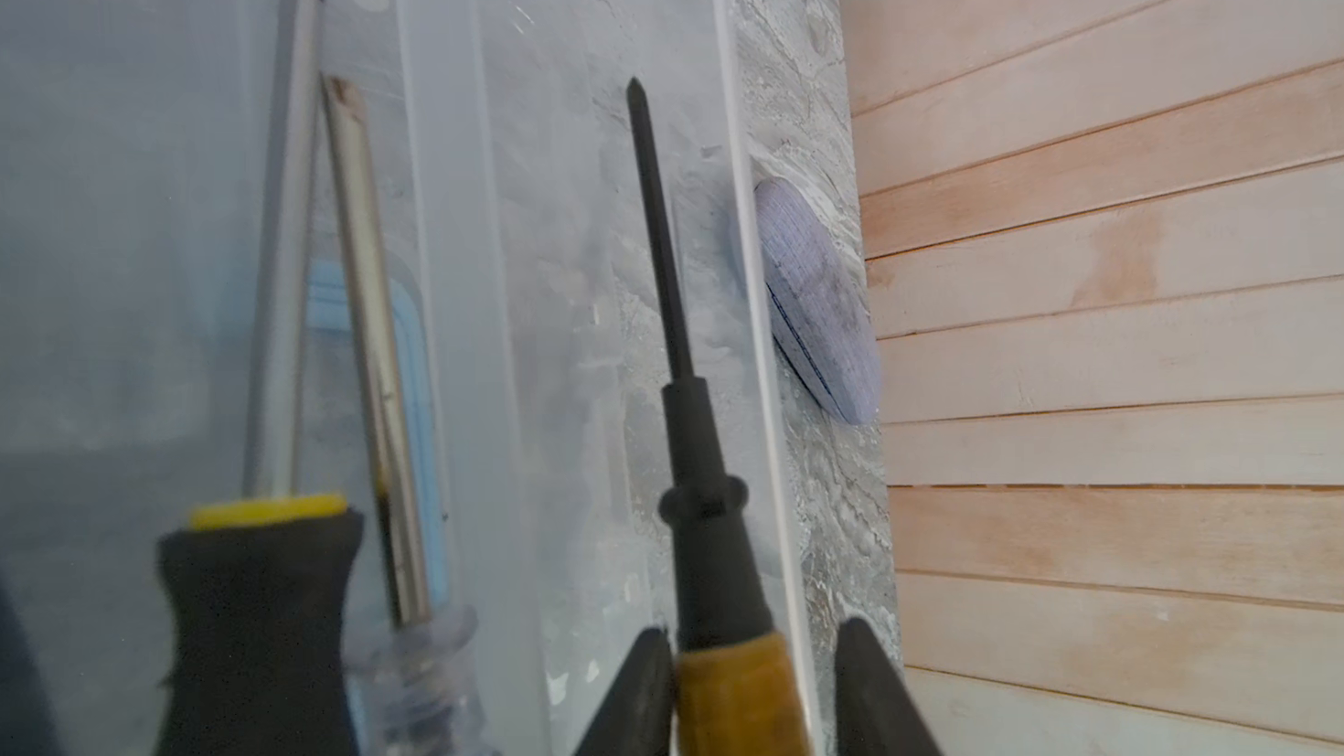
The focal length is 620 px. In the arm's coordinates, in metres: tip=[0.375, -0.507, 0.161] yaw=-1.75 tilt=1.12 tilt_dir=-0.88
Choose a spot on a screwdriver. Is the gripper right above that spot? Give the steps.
Screwdriver: pixel (736, 740)
Going straight down, the gripper lands at: (747, 664)
Offset right in the picture: about -0.010 m
Offset up in the picture: about -0.007 m
Picture right, in the arm's axes = (cos(yaw), sin(yaw)) = (cos(-1.75), sin(-1.75)) = (-0.178, -0.984)
Picture up, in the arm's axes = (-sin(yaw), cos(yaw)) = (0.984, -0.178)
Move = offset right * picture right + offset up * picture up = -0.010 * (-0.178, -0.984) + (-0.007) * (0.984, -0.178) = (-0.005, 0.011) m
New position = tip + move = (0.375, -0.507) + (-0.005, 0.011) = (0.370, -0.496) m
Distance to move = sqrt((-0.005)^2 + 0.011^2) = 0.012 m
Lined up (within 0.02 m)? 0.012 < 0.02, so yes
